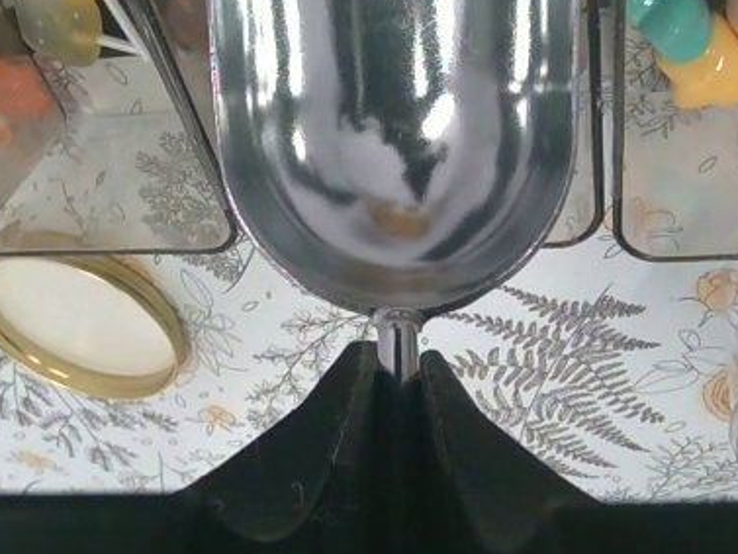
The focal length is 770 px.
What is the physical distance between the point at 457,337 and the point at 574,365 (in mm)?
44

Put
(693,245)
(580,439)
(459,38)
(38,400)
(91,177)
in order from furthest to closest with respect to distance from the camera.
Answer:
(38,400), (580,439), (91,177), (693,245), (459,38)

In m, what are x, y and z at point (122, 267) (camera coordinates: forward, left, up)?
(0.288, 0.091, 0.004)

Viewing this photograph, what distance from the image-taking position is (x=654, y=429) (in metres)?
0.29

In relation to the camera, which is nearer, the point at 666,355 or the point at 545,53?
the point at 545,53

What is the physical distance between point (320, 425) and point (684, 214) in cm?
15.7

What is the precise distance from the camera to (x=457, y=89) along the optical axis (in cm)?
10.6

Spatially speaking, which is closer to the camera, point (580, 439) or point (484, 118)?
point (484, 118)

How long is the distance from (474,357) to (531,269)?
5.2 centimetres

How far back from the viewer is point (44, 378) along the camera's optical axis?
336 mm

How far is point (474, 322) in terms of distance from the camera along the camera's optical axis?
10.61 inches

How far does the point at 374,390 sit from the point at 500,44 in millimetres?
54

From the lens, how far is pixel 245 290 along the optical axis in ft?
0.93

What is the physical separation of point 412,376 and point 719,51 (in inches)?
4.09

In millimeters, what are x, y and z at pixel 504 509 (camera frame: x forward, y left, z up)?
(71, -13, -21)

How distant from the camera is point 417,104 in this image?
10.7cm

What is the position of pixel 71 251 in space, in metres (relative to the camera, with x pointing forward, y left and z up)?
(0.284, 0.108, 0.009)

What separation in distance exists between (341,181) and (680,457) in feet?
0.81

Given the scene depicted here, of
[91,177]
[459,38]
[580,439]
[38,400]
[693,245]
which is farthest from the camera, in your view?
[38,400]

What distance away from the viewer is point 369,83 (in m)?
0.11

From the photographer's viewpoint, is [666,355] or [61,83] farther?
[666,355]

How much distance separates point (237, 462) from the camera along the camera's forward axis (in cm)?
8.9

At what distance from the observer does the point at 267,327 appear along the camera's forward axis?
0.974 ft
